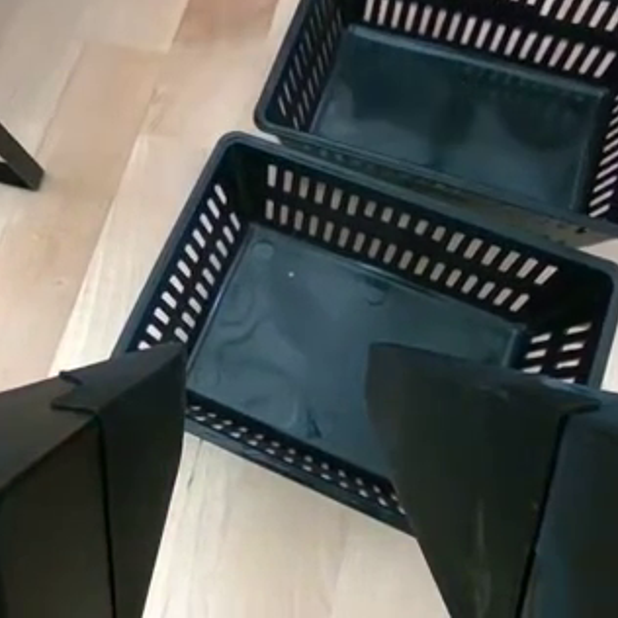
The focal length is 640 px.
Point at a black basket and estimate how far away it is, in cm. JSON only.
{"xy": [317, 266], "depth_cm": 29.5}
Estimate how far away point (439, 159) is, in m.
0.304
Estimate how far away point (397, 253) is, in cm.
27.6
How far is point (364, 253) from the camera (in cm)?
28.7
